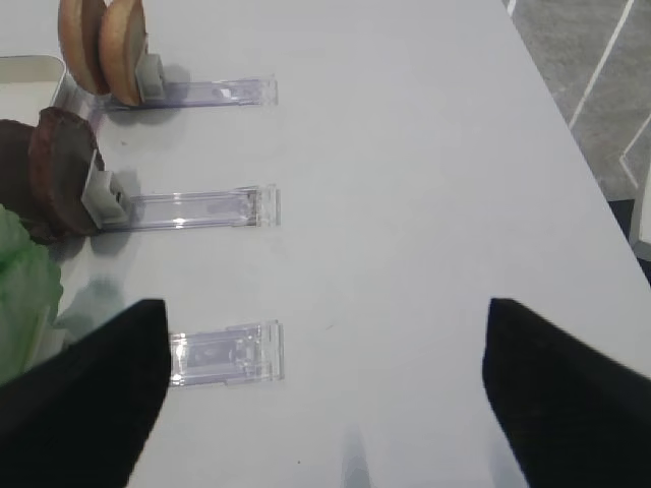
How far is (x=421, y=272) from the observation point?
0.373 meters

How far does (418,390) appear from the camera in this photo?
1.047ft

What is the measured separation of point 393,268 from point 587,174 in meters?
0.201

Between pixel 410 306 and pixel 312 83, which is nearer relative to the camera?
pixel 410 306

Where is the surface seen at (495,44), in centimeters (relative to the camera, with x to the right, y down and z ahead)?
(18.5, -20.4, 55.2)

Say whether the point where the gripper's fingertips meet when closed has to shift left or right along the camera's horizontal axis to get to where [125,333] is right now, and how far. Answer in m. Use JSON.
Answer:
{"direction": "left", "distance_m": 0.039}

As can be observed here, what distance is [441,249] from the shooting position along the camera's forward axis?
0.385 meters

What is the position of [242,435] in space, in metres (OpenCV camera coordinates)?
(-0.052, 0.126, 0.304)

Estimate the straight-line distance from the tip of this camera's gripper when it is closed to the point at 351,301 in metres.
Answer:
0.238

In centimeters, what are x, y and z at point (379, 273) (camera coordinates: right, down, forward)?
(3.9, 3.4, 37.2)

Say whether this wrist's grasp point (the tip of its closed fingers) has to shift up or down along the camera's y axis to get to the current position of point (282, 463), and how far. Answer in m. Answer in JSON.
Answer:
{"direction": "down", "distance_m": 0.113}

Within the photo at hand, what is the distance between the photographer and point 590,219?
1.327 ft

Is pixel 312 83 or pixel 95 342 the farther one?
pixel 312 83

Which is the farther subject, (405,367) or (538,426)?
(405,367)

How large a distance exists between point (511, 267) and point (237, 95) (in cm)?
30.3

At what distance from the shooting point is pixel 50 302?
306mm

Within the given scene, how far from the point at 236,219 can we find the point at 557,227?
0.258m

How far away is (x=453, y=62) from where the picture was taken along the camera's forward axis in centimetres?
53.1

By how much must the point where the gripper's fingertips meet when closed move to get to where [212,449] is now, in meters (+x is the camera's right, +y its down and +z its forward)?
(-0.069, 0.107, 0.176)

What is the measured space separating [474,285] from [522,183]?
11.6cm

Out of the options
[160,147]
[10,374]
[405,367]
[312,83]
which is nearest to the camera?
[10,374]

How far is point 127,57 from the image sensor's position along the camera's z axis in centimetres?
42.2

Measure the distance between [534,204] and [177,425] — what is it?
12.46 inches

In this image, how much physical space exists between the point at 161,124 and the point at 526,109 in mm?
350

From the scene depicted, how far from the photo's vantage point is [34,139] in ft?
1.051

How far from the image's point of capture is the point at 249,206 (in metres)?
0.411

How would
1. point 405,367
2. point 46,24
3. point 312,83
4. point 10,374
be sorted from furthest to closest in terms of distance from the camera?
point 46,24, point 312,83, point 405,367, point 10,374
